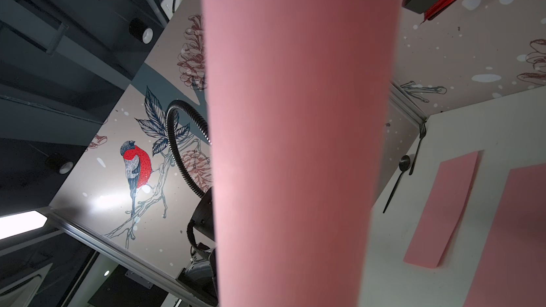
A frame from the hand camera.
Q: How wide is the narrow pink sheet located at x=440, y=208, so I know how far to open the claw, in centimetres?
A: 9.5 cm.
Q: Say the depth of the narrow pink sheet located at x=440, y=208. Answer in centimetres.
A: 55.9 cm.
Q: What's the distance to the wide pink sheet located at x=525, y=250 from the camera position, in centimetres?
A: 37.2 cm.
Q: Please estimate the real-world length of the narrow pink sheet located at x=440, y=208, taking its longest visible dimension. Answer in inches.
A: 12.1 in.
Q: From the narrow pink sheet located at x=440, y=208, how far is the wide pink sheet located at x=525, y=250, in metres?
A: 0.193 m.
